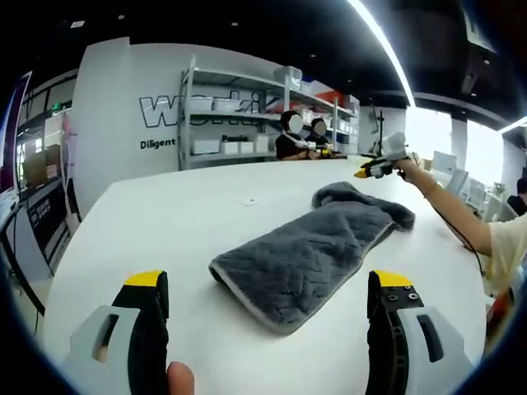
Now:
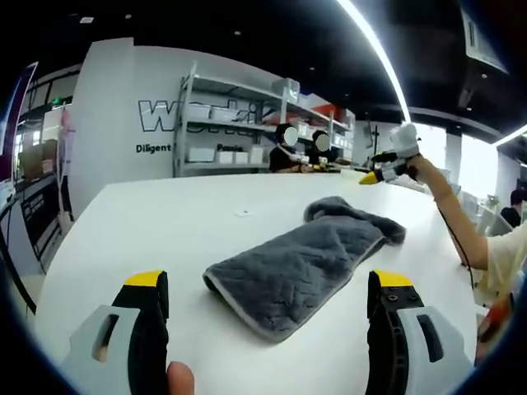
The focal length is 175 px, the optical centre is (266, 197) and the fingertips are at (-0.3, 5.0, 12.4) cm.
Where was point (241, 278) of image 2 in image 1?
[248, 269]
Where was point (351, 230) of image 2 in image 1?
[359, 216]
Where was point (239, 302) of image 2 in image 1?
[246, 294]
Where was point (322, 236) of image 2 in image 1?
[330, 223]
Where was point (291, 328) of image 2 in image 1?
[300, 320]
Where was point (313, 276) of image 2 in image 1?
[322, 264]
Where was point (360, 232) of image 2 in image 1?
[369, 218]
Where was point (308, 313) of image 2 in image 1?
[318, 304]
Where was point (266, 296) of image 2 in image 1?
[273, 287]
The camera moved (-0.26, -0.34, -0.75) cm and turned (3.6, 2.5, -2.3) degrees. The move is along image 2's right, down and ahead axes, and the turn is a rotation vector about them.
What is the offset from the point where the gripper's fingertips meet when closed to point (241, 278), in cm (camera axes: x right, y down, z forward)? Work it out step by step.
Same point in image 1: (248, 269)
Lens distortion: small
With the camera's turn undone = (248, 269) rotated by (-3.6, -2.5, 2.3) degrees = (236, 282)
Shift in x = 236 - 241 = -5 px, too small to triangulate
Estimated depth ≈ 16.1 cm
Right of the camera ≈ -2.5 cm
Down from the camera ≈ 8.2 cm
Offset = (right, down, depth) - fingertips = (-2.5, 8.2, 16.1) - (-0.3, 5.0, 12.4) = (-2.2, 3.2, 3.7) cm
If I closed now, would that point be between the fingertips? no
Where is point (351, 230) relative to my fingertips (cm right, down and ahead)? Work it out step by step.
Same point in image 1: (359, 216)
Lens distortion: too large to triangulate
Estimated depth ≈ 27.8 cm
Right of the camera ≈ 14.9 cm
Down from the camera ≈ 5.9 cm
Offset = (right, down, depth) - fingertips = (14.9, 5.9, 27.8) - (-0.3, 5.0, 12.4) = (15.2, 0.9, 15.4) cm
If I closed now, would that point be between the fingertips? no
